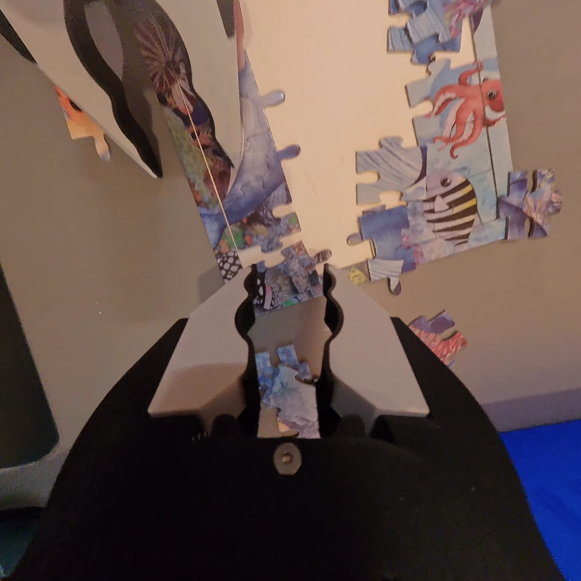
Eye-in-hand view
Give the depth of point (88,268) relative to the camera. Maybe 17.2 cm.
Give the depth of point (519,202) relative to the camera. Maybe 17.2 cm.
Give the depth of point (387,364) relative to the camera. Maybe 7.4 cm.
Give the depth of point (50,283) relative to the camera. Maybe 17.3 cm.
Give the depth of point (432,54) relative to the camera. Maybe 15.6 cm.
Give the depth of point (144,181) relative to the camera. Maybe 16.4 cm.
